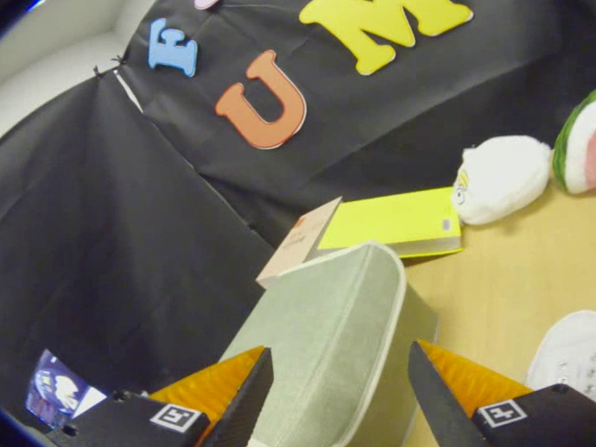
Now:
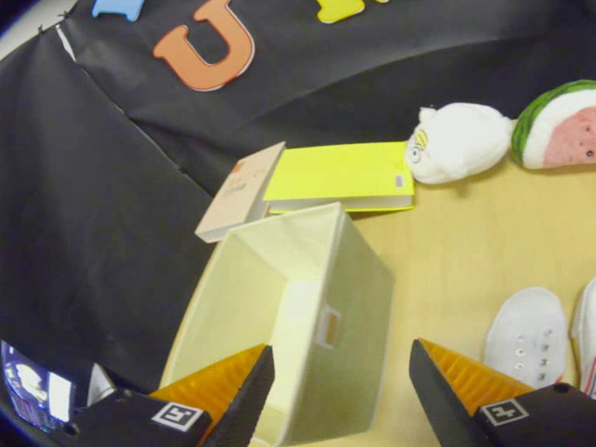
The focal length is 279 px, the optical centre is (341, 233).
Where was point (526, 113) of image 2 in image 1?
[562, 134]
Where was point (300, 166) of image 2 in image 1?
[354, 218]
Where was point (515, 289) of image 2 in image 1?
[563, 318]
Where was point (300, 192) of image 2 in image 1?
[352, 241]
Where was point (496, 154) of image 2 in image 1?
[537, 183]
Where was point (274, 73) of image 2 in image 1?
[326, 129]
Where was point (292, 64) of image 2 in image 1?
[341, 120]
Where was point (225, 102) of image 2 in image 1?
[286, 160]
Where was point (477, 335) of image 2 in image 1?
[519, 367]
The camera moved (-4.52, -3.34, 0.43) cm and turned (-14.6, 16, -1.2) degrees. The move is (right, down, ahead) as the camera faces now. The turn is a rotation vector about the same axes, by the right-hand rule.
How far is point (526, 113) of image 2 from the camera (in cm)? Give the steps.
Same point in image 1: (562, 134)
Lens distortion: too large to triangulate
Depth by eye ≈ 33.6 cm
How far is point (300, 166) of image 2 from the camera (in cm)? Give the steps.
Same point in image 1: (354, 218)
Lens distortion: too large to triangulate
Depth by eye ≈ 52.0 cm
